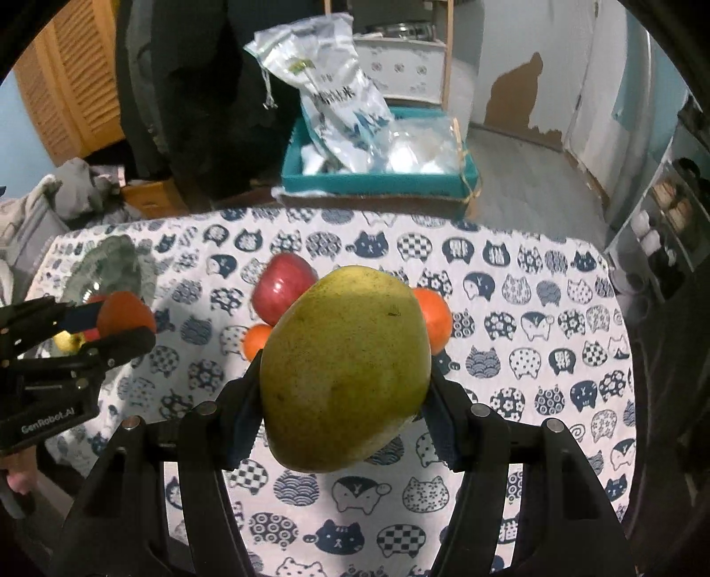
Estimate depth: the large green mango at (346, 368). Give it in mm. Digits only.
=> 76
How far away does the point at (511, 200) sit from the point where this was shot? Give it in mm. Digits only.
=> 919
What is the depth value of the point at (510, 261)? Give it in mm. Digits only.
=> 290
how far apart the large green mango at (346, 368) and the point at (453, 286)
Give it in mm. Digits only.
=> 250
